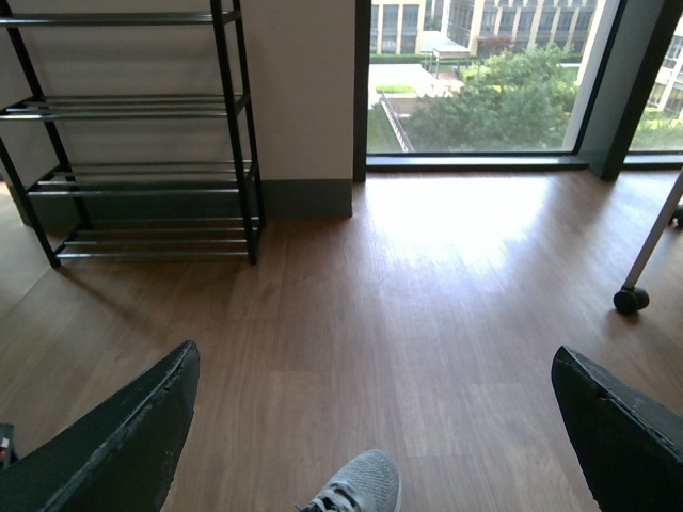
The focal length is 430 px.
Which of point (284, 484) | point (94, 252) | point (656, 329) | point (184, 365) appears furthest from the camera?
point (94, 252)

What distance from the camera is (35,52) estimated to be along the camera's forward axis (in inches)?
36.48

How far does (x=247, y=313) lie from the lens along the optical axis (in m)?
0.887

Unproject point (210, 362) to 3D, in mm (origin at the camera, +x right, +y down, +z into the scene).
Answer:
(-239, 185, 774)

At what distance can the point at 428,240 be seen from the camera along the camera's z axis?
1134 millimetres

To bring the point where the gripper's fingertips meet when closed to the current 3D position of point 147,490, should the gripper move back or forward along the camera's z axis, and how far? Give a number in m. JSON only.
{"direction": "back", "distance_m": 0.023}

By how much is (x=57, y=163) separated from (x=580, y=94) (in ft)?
5.355

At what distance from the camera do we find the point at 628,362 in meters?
0.775

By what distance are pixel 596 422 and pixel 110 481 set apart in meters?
0.089

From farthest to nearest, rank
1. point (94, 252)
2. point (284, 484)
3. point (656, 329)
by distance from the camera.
point (94, 252) → point (656, 329) → point (284, 484)

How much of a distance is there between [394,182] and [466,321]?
0.711m

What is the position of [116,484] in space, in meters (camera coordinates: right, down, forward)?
(-0.037, 0.037, 0.069)

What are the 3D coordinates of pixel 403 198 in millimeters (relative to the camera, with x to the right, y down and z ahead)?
(196, -197, 1349)

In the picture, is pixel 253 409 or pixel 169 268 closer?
pixel 253 409

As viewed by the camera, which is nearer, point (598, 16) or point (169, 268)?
point (169, 268)

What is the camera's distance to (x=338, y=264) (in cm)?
104.3

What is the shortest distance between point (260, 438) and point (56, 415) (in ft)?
1.101

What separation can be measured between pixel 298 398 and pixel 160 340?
0.305 m

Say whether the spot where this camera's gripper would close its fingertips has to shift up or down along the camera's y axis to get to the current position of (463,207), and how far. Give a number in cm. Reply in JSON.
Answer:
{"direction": "up", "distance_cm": 18.6}

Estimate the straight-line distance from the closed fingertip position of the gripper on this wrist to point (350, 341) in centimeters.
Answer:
73.0

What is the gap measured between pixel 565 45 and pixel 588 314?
980mm

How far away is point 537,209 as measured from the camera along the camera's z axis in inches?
50.60

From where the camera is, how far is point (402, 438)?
2.117 feet

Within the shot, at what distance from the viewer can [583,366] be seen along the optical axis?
8.9 cm

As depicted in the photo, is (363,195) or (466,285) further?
(363,195)

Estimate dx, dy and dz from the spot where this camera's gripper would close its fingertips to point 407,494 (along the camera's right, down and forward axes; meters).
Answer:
(0.081, 0.296, 0.475)

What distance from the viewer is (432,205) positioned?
131.2 cm
